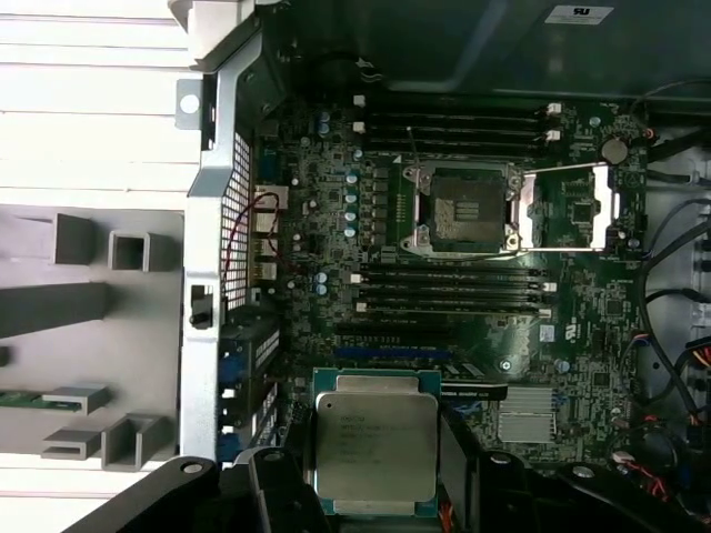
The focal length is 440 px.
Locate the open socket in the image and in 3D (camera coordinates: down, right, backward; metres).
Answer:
[461, 208], at (-0.052, 0.085, -0.346)

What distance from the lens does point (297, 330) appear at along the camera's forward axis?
13.81 inches

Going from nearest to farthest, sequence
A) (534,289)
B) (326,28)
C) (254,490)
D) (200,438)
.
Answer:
(254,490), (200,438), (326,28), (534,289)

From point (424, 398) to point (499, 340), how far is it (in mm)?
217

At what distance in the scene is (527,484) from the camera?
9.7 centimetres

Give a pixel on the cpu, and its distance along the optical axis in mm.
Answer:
(377, 449), 154 mm

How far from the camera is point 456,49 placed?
0.282 meters

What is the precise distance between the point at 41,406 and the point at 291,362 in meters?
0.195

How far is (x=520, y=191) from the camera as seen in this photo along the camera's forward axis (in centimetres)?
34.0

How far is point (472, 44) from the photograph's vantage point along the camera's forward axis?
0.276 meters

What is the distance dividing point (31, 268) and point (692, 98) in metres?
0.544

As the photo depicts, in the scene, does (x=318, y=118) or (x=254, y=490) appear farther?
(x=318, y=118)

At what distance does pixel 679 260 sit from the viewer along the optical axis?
36.3cm

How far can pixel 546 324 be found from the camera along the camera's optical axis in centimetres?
35.0

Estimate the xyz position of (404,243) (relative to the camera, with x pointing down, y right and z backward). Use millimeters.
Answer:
(-25, 41, -348)

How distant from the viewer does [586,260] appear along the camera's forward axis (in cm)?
34.9

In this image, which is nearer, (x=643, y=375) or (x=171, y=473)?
(x=171, y=473)

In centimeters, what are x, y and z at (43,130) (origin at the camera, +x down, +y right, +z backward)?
(-12.1, -25.9, -36.5)

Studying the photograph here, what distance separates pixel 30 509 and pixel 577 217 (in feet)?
1.693
